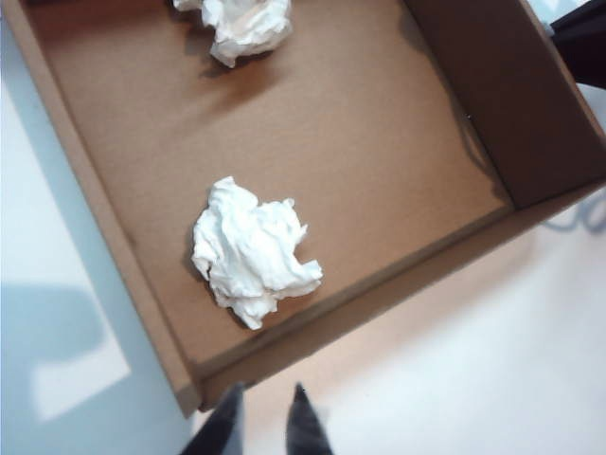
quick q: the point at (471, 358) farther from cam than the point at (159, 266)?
yes
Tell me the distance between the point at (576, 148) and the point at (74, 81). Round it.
Close to 23 centimetres.
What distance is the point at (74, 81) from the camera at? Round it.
19 centimetres.
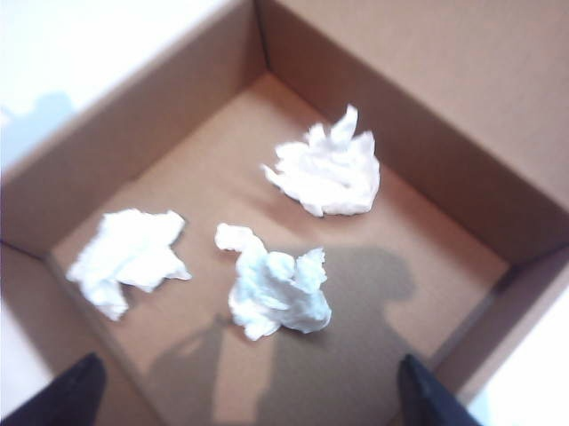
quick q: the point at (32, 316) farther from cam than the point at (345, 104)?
no
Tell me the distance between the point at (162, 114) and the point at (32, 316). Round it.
Close to 12 centimetres.
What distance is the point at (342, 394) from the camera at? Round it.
20 centimetres.
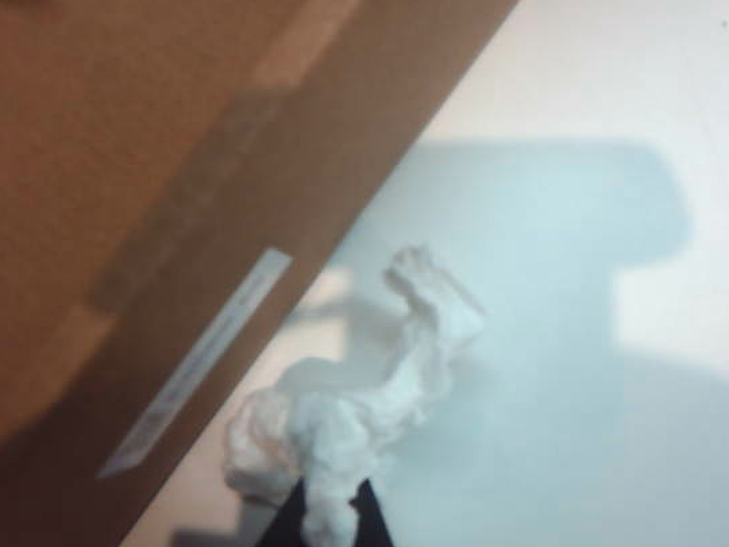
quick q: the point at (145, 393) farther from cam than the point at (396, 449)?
no
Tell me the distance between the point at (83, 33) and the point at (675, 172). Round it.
Close to 13 centimetres.
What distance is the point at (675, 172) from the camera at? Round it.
12 centimetres.
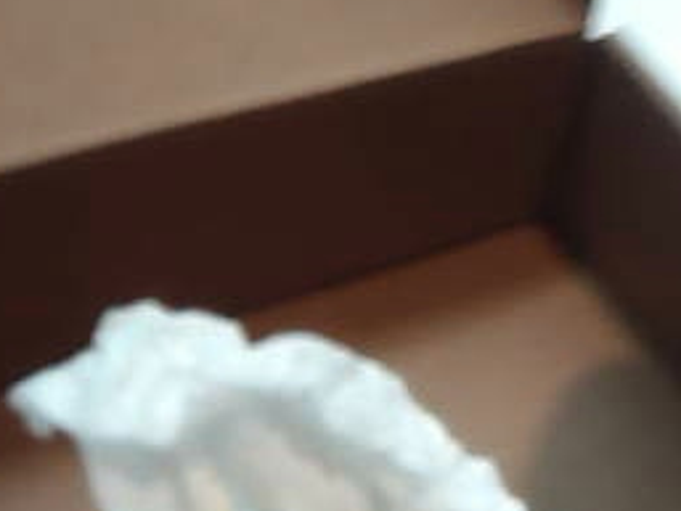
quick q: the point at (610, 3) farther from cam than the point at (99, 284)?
yes
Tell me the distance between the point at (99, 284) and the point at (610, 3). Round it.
Close to 19 centimetres.
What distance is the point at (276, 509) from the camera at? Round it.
11 centimetres.
